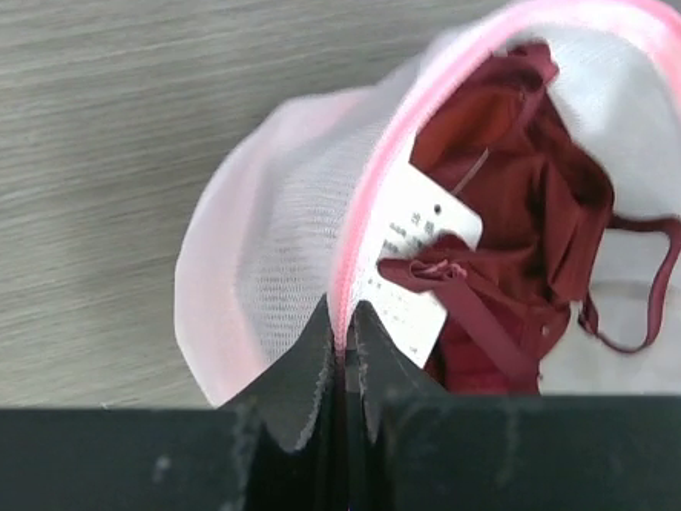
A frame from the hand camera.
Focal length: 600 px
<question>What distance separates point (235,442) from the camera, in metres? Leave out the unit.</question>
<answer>0.03</answer>
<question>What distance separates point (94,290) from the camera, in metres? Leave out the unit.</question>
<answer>0.28</answer>
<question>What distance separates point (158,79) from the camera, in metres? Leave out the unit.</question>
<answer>0.28</answer>
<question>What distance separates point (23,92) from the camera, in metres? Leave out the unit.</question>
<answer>0.26</answer>
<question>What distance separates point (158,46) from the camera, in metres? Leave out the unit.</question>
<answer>0.28</answer>
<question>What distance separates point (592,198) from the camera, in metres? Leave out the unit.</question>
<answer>0.20</answer>
